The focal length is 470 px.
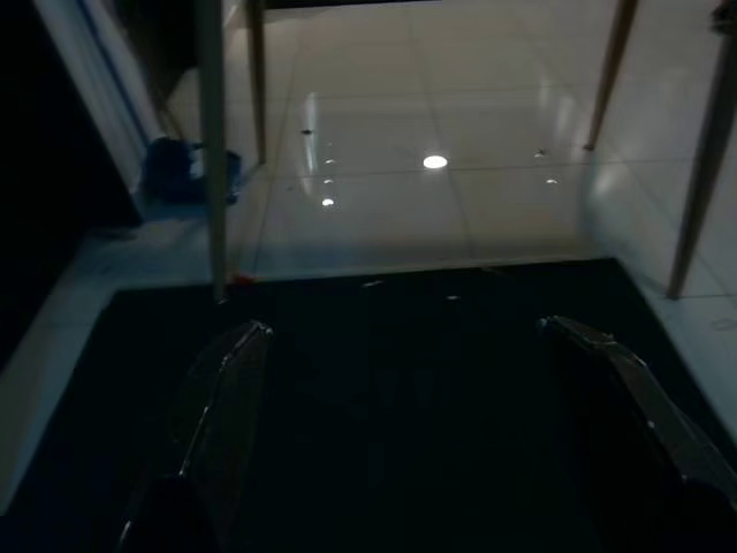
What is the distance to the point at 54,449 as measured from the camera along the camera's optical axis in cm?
90.8

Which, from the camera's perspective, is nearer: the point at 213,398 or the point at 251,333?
the point at 213,398

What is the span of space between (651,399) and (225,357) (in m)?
0.073

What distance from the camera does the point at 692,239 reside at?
3.305ft

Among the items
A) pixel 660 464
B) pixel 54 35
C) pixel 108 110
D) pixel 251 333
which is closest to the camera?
pixel 660 464

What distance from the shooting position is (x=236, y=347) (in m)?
0.091

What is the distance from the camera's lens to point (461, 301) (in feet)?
3.668

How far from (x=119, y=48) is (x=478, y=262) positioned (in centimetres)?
110.4

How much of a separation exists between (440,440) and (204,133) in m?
0.730

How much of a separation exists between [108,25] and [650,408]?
1500 millimetres

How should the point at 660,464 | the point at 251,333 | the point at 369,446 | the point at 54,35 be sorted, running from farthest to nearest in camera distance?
the point at 54,35, the point at 369,446, the point at 251,333, the point at 660,464

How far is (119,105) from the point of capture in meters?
1.267

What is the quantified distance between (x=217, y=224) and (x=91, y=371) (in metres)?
0.420

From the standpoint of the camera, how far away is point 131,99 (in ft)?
4.360

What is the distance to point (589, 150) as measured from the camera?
1.559m

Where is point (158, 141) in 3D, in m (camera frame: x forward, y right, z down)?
(1.455, -0.658, -0.409)

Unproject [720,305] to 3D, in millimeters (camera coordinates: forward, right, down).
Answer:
(1089, 802, 73)

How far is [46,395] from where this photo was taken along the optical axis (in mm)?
989

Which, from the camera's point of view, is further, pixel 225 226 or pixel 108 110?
pixel 108 110

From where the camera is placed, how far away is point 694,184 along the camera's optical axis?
0.956 m

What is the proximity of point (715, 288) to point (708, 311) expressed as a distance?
0.085 metres

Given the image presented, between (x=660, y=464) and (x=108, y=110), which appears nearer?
(x=660, y=464)

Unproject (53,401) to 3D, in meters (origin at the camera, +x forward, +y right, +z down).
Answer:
(0.980, -0.661, 0.264)
